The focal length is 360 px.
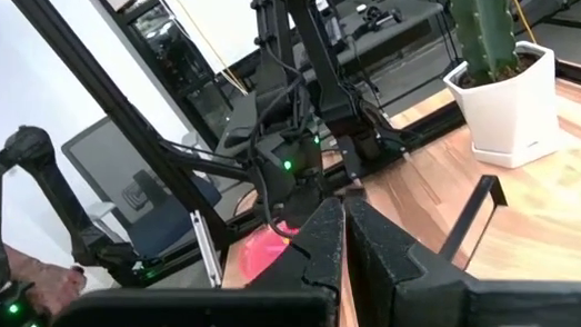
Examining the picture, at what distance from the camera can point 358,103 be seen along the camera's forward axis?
666mm

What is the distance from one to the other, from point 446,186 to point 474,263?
0.337 metres

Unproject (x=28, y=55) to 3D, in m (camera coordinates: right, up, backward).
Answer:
(-2.064, 0.857, -2.894)

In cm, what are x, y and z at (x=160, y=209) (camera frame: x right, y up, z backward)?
(-80.8, -28.5, -230.2)

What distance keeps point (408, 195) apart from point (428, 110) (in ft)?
0.933

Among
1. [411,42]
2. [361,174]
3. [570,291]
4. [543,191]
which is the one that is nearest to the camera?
[570,291]

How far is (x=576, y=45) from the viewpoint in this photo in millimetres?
2400

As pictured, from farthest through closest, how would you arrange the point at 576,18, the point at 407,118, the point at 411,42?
1. the point at 576,18
2. the point at 411,42
3. the point at 407,118

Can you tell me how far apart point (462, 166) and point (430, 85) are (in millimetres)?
2660

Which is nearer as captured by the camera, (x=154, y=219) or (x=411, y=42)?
(x=411, y=42)

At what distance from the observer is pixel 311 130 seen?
525 mm

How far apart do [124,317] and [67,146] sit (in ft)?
7.723

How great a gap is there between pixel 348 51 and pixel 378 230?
1.005 m

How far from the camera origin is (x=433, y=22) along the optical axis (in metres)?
0.963

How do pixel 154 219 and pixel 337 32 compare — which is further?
pixel 154 219

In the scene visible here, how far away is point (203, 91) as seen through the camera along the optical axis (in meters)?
3.716

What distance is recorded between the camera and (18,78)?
280.9 centimetres

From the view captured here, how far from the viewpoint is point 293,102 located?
0.507m

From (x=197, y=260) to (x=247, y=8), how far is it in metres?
2.895

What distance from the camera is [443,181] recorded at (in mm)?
585

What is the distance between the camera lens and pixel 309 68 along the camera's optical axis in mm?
663

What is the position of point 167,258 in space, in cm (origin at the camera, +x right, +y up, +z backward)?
(-28.6, -22.0, -86.0)

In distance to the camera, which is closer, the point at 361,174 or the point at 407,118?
the point at 361,174
